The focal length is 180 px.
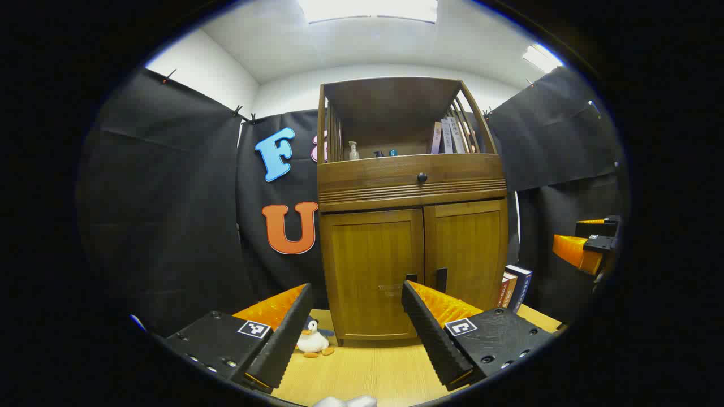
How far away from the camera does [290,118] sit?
3.047ft

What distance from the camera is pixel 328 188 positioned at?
0.477 m

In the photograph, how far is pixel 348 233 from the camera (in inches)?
18.31

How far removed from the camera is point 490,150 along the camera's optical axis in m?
0.448

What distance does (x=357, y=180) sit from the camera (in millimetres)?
472

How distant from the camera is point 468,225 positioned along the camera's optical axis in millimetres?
423

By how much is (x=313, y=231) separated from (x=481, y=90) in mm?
1879

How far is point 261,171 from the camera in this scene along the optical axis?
35.27 inches

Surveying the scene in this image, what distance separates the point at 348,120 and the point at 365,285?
0.799m

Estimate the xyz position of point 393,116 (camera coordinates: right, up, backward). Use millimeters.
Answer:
(161, 480, -751)

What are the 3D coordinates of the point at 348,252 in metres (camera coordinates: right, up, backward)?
(-0.030, -0.139, -0.463)

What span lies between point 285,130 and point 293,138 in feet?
0.286

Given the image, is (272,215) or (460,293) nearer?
(460,293)

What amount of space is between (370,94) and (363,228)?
0.595 m

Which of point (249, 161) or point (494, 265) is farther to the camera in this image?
point (249, 161)

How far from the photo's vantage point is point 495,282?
0.383 meters

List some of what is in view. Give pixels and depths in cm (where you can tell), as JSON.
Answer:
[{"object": "small white stuffed toy", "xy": [313, 342]}, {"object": "round knob", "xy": [421, 177], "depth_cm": 44.2}, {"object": "light wooden floor", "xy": [367, 373]}, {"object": "shoe cabinet", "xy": [412, 210], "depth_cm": 45.2}]
